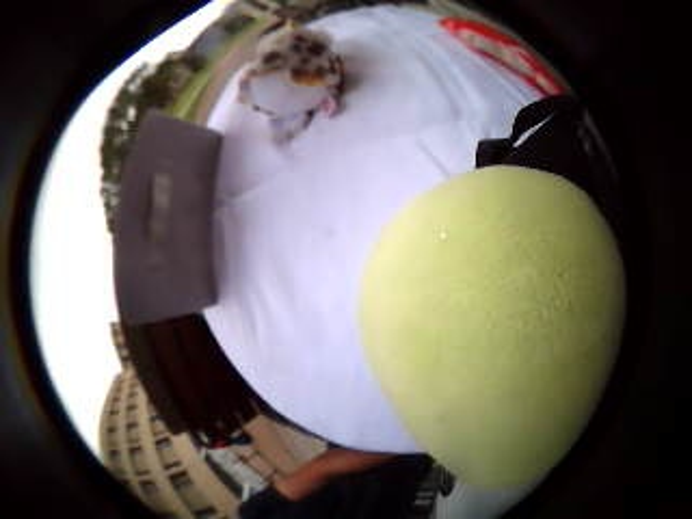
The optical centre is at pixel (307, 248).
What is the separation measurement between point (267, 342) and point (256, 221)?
0.141 m

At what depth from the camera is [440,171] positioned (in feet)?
0.259

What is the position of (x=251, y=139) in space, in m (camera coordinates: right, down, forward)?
(-0.074, -0.146, 0.192)

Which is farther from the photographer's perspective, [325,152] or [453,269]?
[325,152]

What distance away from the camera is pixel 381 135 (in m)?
0.103

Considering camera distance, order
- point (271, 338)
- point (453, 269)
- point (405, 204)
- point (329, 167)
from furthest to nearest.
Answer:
1. point (271, 338)
2. point (329, 167)
3. point (405, 204)
4. point (453, 269)

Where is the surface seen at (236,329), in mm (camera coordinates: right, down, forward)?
(-102, 117, 214)

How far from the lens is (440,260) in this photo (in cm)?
7.4

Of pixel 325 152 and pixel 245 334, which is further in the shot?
pixel 245 334

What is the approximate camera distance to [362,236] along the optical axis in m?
0.111

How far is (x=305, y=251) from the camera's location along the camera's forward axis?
5.42 inches

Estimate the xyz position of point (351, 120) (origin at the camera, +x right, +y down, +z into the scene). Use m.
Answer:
(0.036, -0.107, 0.115)

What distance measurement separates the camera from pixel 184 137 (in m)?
0.191

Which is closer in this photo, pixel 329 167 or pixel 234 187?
pixel 329 167

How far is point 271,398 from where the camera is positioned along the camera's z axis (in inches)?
6.92

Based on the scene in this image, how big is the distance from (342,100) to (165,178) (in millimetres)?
241

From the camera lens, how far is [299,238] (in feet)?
0.467

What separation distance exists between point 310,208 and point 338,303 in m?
0.080

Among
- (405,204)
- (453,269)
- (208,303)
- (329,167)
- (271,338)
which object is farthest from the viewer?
(208,303)

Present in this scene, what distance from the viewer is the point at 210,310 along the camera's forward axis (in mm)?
264

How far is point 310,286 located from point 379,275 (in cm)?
5.6

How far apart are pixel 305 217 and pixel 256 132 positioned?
5.87 inches

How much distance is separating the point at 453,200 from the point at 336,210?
0.257ft
